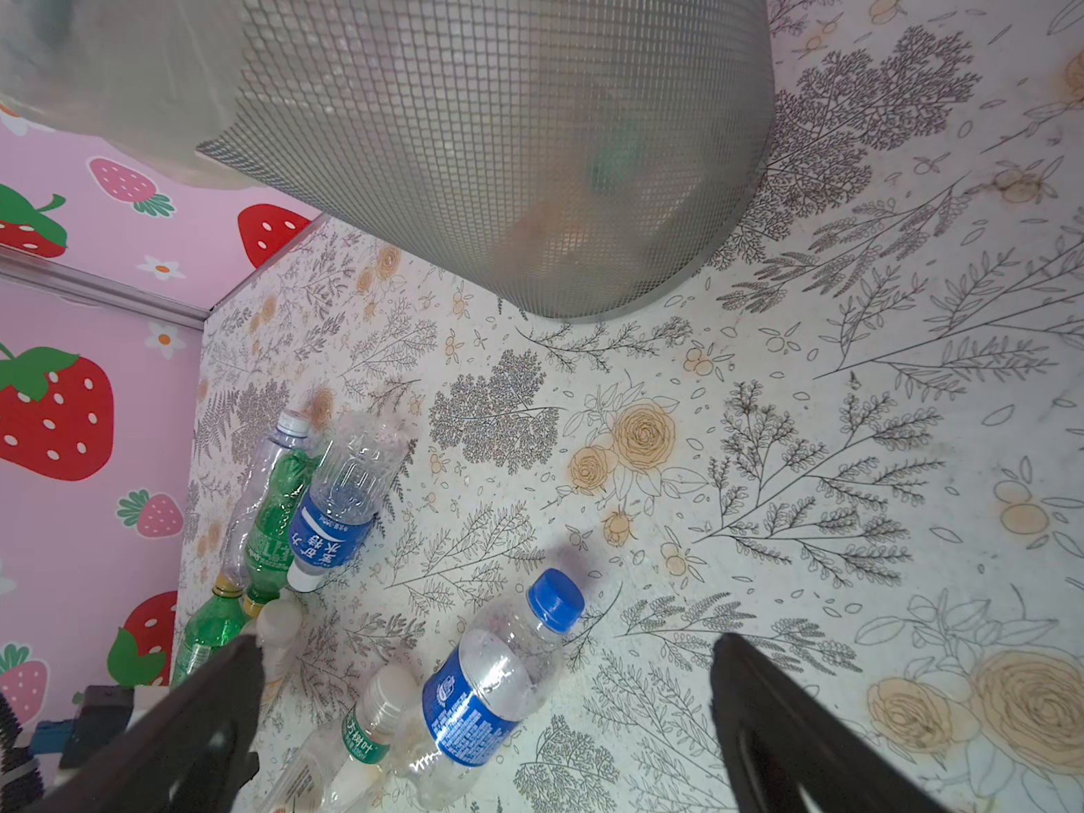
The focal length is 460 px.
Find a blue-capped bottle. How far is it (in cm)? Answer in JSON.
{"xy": [496, 677], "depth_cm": 26.7}
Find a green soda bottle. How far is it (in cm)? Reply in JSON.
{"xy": [268, 557], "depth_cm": 44.2}
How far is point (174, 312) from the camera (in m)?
0.806
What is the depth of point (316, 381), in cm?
54.3
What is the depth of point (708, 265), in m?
0.280
